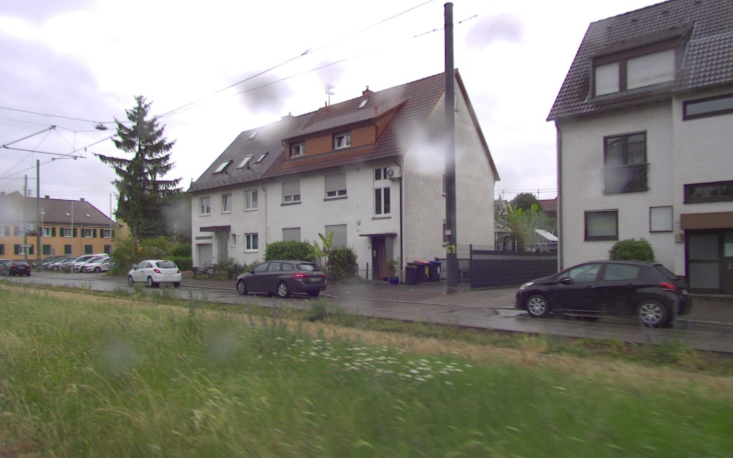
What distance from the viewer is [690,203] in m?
17.1

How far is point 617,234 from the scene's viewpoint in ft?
62.5

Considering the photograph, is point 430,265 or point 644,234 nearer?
point 644,234

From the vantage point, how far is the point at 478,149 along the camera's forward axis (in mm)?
31428

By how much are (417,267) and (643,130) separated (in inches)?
440

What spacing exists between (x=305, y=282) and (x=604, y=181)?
12.0 metres

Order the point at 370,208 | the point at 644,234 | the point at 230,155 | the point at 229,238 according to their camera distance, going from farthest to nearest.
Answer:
the point at 230,155
the point at 229,238
the point at 370,208
the point at 644,234

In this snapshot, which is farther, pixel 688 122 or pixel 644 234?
pixel 644 234

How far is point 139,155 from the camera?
42.6 metres

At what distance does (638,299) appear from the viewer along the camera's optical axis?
11.2m

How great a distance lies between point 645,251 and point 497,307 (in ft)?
17.9

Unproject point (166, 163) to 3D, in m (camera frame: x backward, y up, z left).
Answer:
(-41.62, 5.40, 16.90)

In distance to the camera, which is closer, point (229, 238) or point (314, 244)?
point (314, 244)

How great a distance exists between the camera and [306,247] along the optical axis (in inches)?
1124

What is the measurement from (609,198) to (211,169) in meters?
30.4

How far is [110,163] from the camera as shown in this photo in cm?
4187

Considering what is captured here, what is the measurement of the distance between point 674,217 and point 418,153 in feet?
40.4

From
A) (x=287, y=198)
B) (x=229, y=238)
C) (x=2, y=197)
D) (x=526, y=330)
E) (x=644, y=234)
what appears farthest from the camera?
(x=2, y=197)

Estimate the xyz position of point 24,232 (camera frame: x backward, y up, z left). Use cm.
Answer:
(-6261, -42, 4407)

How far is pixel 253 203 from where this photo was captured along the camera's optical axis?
33932 millimetres

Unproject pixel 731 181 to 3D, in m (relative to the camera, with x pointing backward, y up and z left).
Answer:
(-16.35, 1.48, -11.77)

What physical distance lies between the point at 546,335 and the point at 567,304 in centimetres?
423

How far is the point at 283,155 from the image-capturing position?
33.9 m
